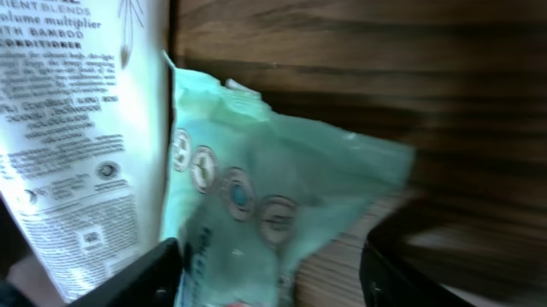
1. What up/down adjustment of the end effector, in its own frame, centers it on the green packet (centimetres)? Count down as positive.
-3.2
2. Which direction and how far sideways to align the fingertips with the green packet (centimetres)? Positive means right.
0.2
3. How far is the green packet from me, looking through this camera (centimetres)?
7.9
